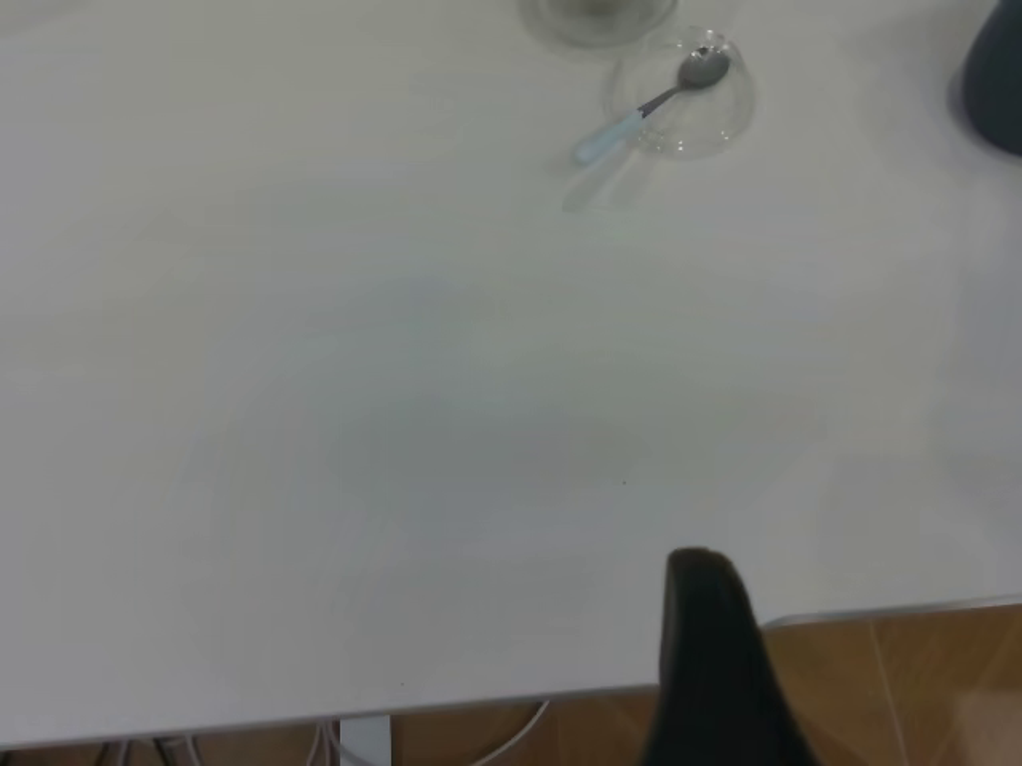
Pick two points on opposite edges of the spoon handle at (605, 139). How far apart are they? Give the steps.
Real span ≈ 5.0 cm
Endpoints: (575, 160), (643, 114)
Apparent span = √((643 − 575)² + (160 − 114)²) = 82 px
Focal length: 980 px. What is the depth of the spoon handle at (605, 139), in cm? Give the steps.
Depth = focal length × real span ÷ apparent span = 980 × 5.0 ÷ 82 = 59.8 cm
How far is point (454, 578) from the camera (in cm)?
47.2
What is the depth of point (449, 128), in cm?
58.7
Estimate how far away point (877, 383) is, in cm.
50.6
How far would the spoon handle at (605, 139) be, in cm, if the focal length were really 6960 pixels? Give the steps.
Depth = focal length × real span ÷ apparent span = 6960 × 5.0 ÷ 82 = 424.4 cm
